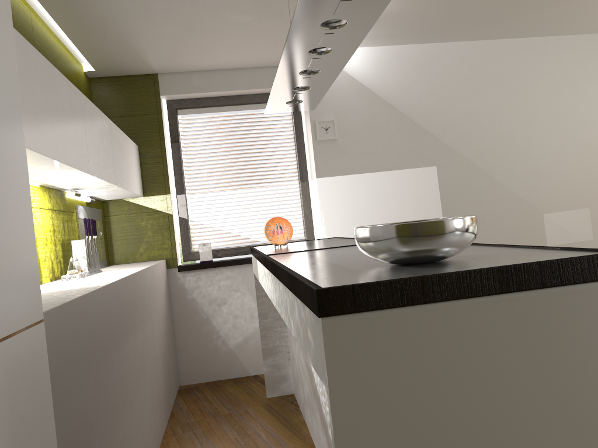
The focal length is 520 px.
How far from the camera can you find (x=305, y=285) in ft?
3.60

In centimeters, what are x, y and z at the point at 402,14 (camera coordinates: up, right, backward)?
(158, 78, -391)

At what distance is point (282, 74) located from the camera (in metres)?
2.49

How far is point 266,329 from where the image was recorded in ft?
12.7

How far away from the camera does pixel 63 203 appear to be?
3276 mm

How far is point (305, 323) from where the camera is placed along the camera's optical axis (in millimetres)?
1204

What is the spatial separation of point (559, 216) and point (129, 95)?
3.99 meters

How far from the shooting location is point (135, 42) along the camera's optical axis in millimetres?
3678

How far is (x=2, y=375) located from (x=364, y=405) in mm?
828

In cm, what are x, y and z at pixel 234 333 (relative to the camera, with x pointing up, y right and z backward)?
(-95, -56, -447)

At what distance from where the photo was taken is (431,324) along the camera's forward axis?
0.99 m

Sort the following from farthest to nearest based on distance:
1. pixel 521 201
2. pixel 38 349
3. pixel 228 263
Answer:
1. pixel 521 201
2. pixel 228 263
3. pixel 38 349

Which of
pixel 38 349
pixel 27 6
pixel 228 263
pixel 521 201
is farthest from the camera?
pixel 521 201

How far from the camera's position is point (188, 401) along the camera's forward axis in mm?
3961

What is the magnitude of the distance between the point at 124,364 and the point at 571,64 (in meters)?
4.64

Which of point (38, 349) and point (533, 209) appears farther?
point (533, 209)

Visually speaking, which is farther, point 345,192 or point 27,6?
point 345,192

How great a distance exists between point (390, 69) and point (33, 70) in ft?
10.7

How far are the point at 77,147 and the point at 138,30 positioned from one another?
1337mm

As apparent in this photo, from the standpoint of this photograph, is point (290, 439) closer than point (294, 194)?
Yes

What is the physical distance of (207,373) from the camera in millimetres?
4438

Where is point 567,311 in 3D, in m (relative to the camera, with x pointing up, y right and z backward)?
(-0.17, 0.54, -1.03)

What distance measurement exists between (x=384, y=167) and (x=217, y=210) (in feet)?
5.04
